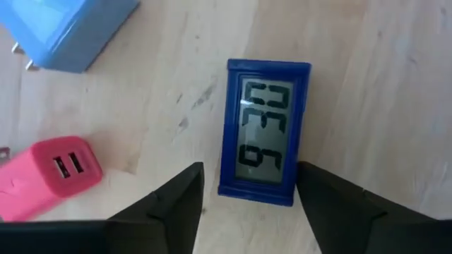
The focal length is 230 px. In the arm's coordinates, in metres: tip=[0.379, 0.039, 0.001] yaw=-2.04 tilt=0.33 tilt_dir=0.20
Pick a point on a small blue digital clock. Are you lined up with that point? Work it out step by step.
Small blue digital clock: at (265, 130)
Where the gripper would land: (249, 169)
Offset right in the picture ≈ 0.007 m
Offset up in the picture ≈ 0.019 m
Picture right, in the arm's axes = (cos(yaw), sin(yaw)) = (cos(-2.04), sin(-2.04)) = (-0.452, -0.892)
Picture up, in the arm's axes = (-sin(yaw), cos(yaw)) = (0.892, -0.452)
Move = offset right · picture right + offset up · picture up = 0.007 · (-0.452, -0.892) + 0.019 · (0.892, -0.452) = (0.014, -0.015) m
Goal = tip + move = (0.379, 0.039) + (0.014, -0.015) = (0.393, 0.024) m
Length of the move = √(0.014² + (-0.015)²) = 0.021 m
Lined up (within 0.02 m)? 0.021 ≥ 0.02, so no
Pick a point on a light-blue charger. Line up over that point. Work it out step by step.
Light-blue charger: at (70, 28)
Where the gripper would land: (249, 169)
Offset right in the picture ≈ -0.084 m
Offset up in the picture ≈ 0.067 m
Picture right, in the arm's axes = (cos(yaw), sin(yaw)) = (cos(-2.04), sin(-2.04)) = (-0.452, -0.892)
Picture up, in the arm's axes = (-sin(yaw), cos(yaw)) = (0.892, -0.452)
Move = offset right · picture right + offset up · picture up = -0.084 · (-0.452, -0.892) + 0.067 · (0.892, -0.452) = (0.098, 0.045) m
Goal = tip + move = (0.379, 0.039) + (0.098, 0.045) = (0.477, 0.084) m
Length of the move = √(0.098² + 0.045²) = 0.108 m
Lined up before the move (within 0.02 m)? 0.108 ≥ 0.02, so no
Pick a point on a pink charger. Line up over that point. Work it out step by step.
Pink charger: at (49, 187)
Where the gripper would land: (249, 169)
Offset right in the picture ≈ -0.094 m
Offset up in the picture ≈ -0.009 m
Picture right, in the arm's axes = (cos(yaw), sin(yaw)) = (cos(-2.04), sin(-2.04)) = (-0.452, -0.892)
Picture up, in the arm's axes = (-sin(yaw), cos(yaw)) = (0.892, -0.452)
Move = offset right · picture right + offset up · picture up = -0.094 · (-0.452, -0.892) + (-0.009) · (0.892, -0.452) = (0.034, 0.088) m
Goal = tip + move = (0.379, 0.039) + (0.034, 0.088) = (0.413, 0.127) m
Length of the move = √(0.034² + 0.088²) = 0.094 m
Lined up before the move (within 0.02 m)? 0.094 ≥ 0.02, so no
